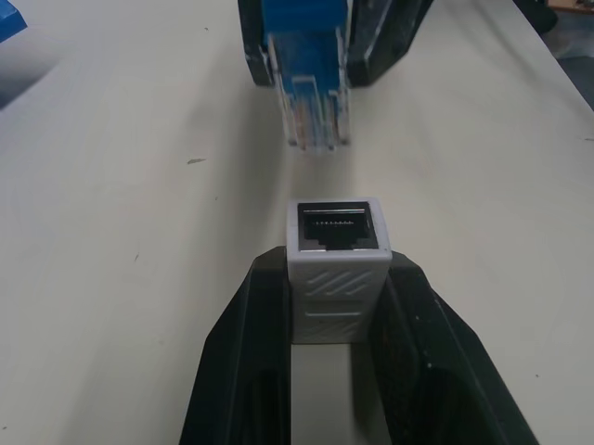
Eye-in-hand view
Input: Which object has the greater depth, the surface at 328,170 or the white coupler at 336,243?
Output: the surface at 328,170
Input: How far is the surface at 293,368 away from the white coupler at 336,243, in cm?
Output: 3.6 centimetres
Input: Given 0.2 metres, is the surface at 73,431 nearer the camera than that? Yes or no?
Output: yes
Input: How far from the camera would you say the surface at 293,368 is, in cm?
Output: 8.9 centimetres
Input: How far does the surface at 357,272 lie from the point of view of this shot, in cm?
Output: 7.2 centimetres
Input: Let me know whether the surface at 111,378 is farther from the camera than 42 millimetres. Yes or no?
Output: yes
